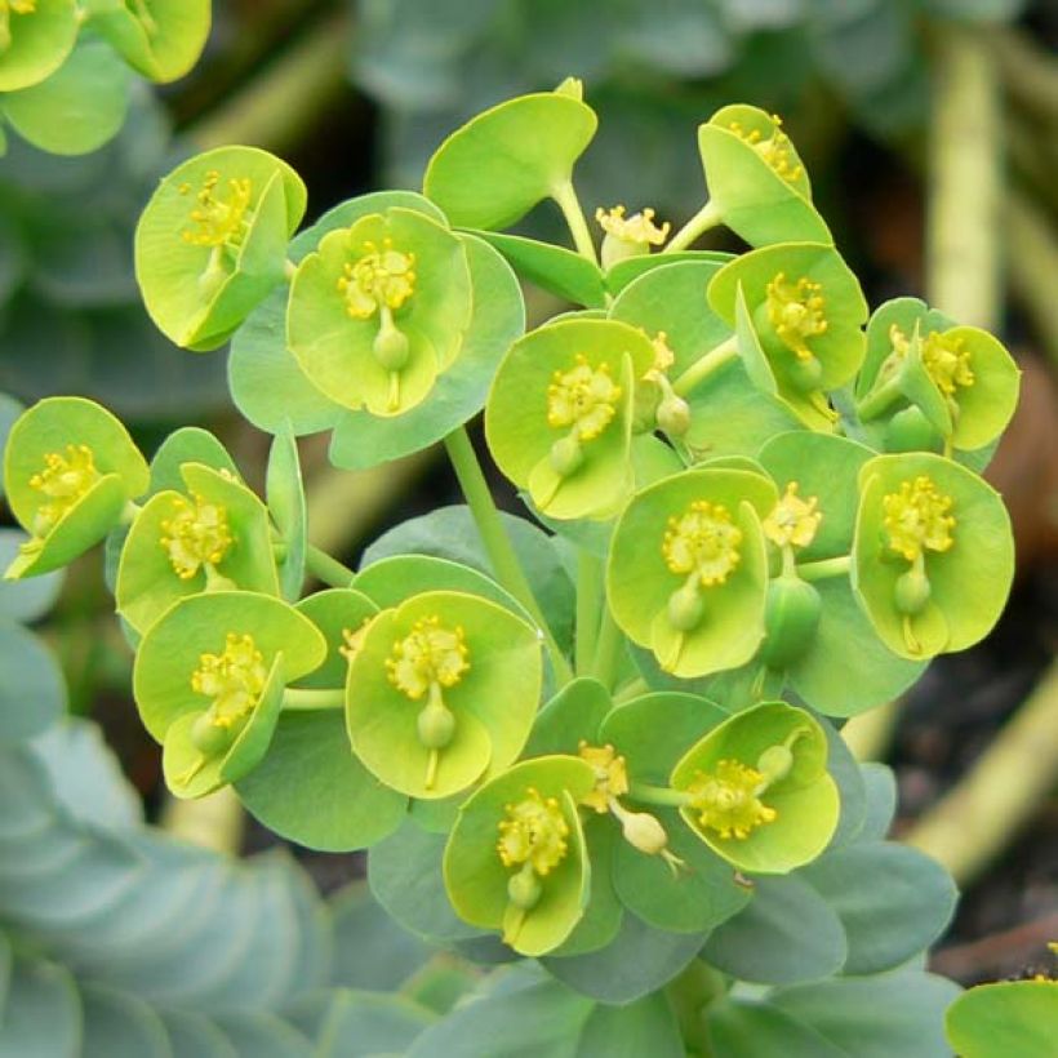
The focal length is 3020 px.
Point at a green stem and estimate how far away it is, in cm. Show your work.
Location: (499, 542)
Edge pixels: (450, 434), (564, 684)
Apparent span = sqrt((564 - 450)^2 + (684 - 434)^2) = 275 px
Real span: about 2.0 cm
Distance = focal length * real span / apparent span = 3020 * 2.0 / 275 = 22.0 cm
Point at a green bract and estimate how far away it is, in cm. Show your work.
Location: (930, 552)
Edge pixels: (915, 454), (946, 650)
Apparent span = sqrt((946 - 915)^2 + (650 - 454)^2) = 198 px
Real span: about 1.4 cm
Distance = focal length * real span / apparent span = 3020 * 1.4 / 198 = 21.4 cm
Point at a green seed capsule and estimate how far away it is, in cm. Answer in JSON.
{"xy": [788, 621], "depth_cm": 20.3}
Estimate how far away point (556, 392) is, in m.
0.205
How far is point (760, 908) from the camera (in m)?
0.233
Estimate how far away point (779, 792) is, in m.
0.209
